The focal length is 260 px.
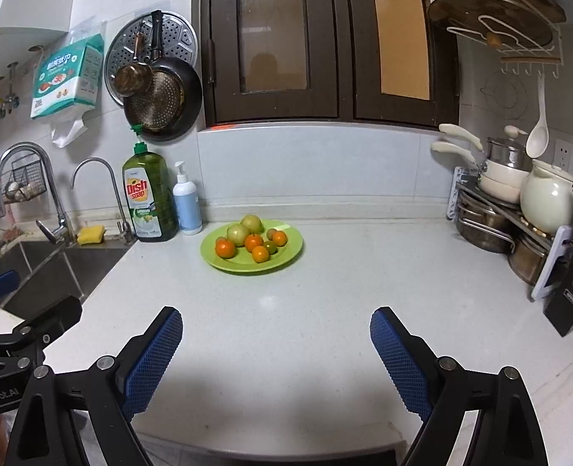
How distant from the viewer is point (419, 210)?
0.683 metres

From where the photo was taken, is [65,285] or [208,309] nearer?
[208,309]

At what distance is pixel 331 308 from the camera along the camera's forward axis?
397 millimetres

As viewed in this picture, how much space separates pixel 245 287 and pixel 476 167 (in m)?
0.734

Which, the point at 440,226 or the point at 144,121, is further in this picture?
the point at 440,226

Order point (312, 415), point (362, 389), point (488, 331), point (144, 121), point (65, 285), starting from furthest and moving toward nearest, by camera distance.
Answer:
point (65, 285) > point (144, 121) > point (488, 331) > point (362, 389) > point (312, 415)

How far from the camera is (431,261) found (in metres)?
0.500

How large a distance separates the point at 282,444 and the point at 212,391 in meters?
0.110

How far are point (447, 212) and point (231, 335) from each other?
0.688 m

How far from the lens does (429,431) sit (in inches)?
1.83

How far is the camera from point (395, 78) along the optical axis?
23.52 inches

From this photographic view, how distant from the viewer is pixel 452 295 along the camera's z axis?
398 mm

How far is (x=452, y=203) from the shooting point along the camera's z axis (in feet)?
2.127

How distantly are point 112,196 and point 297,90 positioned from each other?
0.637 meters

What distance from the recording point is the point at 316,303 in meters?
0.410

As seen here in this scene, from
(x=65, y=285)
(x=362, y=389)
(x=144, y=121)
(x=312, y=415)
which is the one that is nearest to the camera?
(x=312, y=415)

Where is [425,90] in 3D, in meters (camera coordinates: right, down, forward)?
(0.424, -0.428, 0.610)

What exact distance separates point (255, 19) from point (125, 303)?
0.762 metres

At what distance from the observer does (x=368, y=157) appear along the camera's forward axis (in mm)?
633

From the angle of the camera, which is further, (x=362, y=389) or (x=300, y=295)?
(x=300, y=295)

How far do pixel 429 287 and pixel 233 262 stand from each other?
38.6 cm

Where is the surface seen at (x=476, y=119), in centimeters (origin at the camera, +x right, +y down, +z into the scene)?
(56.1, -33.0, 55.1)

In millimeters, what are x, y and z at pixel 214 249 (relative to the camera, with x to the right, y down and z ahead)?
(-155, 36, 542)
